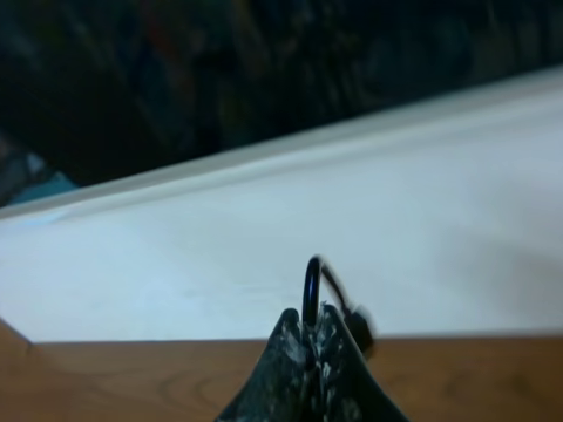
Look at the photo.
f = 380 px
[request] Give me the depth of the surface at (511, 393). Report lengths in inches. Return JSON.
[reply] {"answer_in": 19.8}
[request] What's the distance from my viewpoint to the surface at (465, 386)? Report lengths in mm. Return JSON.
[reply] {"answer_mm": 537}
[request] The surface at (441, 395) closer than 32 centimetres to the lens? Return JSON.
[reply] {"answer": false}
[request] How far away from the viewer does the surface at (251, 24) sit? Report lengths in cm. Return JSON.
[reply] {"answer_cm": 43.3}
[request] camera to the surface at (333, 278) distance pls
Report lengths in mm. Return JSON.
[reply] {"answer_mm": 583}
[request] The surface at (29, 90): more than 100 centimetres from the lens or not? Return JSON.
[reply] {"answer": false}
